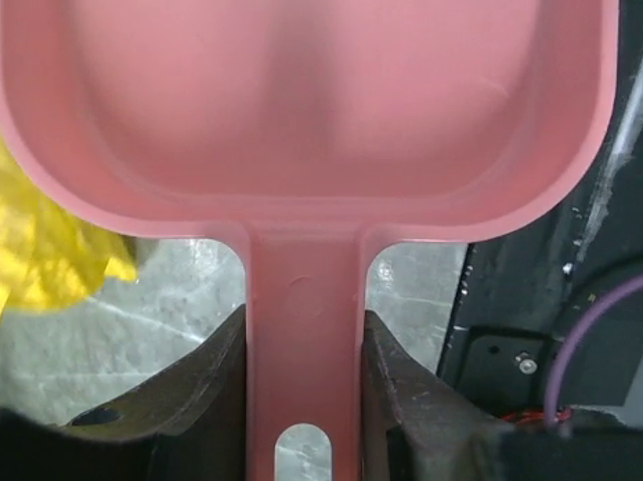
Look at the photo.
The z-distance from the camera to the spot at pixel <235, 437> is 0.109 metres.
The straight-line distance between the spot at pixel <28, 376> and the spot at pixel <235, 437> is 0.288 metres.
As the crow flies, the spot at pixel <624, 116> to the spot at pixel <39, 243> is 0.285 metres.
